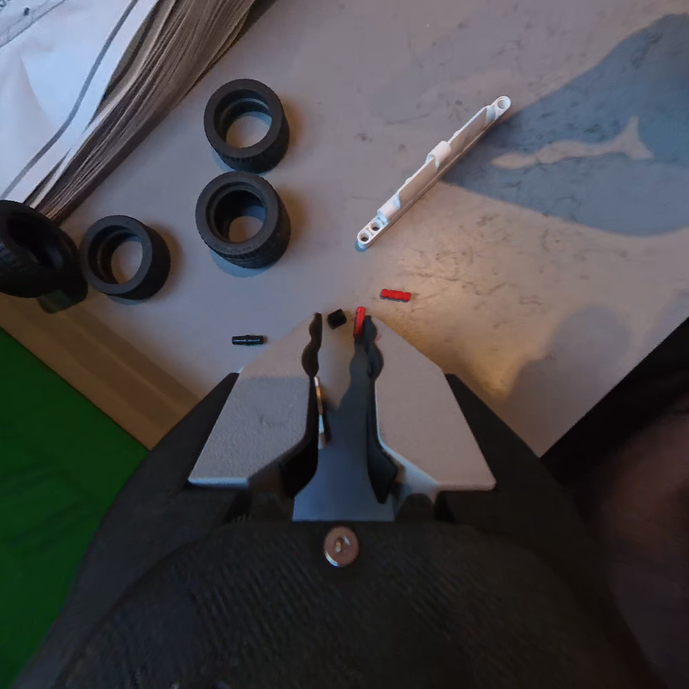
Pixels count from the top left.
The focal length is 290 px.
The table seen at (484, 298) is less than 30 cm from camera, true? Reply YES or NO.
YES
Depth to the surface at (34, 458), please. I need it in cm. Reply in plain English.
I'd estimate 11.1 cm.
Camera-to-small black bush seen at (336, 319) range in cm? Reply in plain English.
I'd estimate 15.6 cm.
In terms of depth, which comes first from the camera: the surface at (374, 332) or the surface at (497, 317)? Reply in plain English.
The surface at (374, 332) is closest.
In this picture, how far from the camera is the surface at (405, 146) in cm? Reply in plain English.
Around 15.8 cm.
